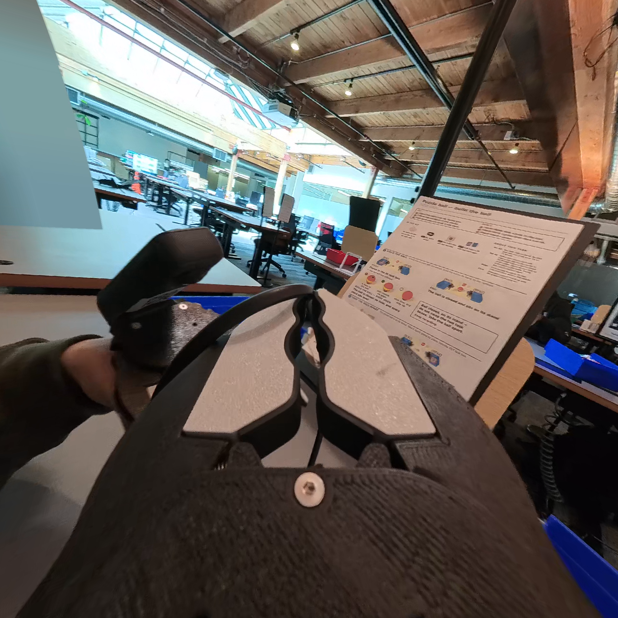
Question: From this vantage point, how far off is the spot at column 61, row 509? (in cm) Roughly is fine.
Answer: It's roughly 28 cm from the lens.

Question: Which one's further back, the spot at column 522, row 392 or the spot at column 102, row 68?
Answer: The spot at column 102, row 68, it's more distant.

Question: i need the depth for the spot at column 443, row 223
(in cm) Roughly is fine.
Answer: Approximately 53 cm.

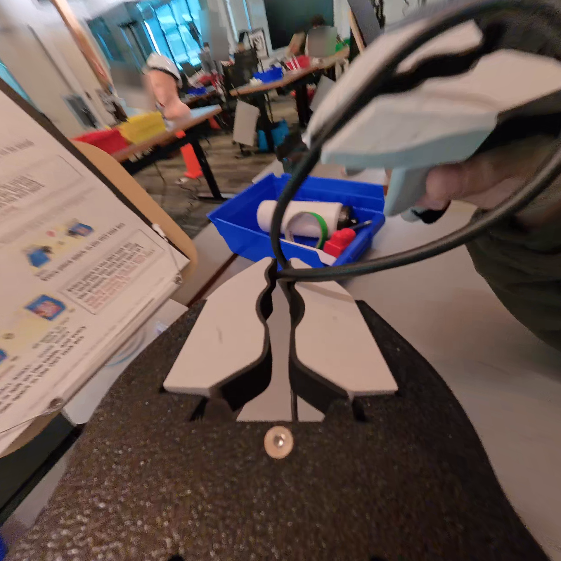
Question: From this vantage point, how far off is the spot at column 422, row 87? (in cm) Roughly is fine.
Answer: It's roughly 8 cm from the lens.

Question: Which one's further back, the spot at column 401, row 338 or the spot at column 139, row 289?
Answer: The spot at column 139, row 289, it's more distant.

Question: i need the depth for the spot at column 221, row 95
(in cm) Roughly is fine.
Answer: Approximately 399 cm.

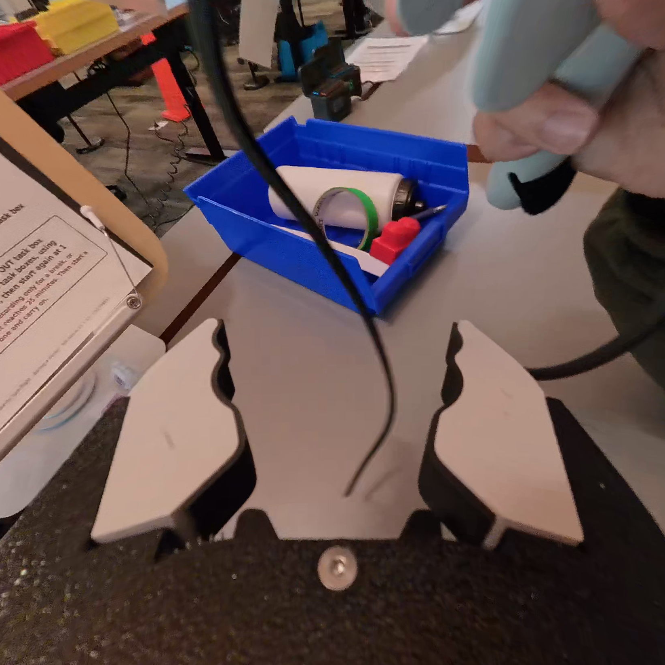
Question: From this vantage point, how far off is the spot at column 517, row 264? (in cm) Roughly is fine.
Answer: It's roughly 39 cm from the lens.

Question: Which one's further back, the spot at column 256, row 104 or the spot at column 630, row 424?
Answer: The spot at column 256, row 104, it's more distant.

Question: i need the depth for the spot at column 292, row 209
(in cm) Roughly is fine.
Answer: Approximately 12 cm.

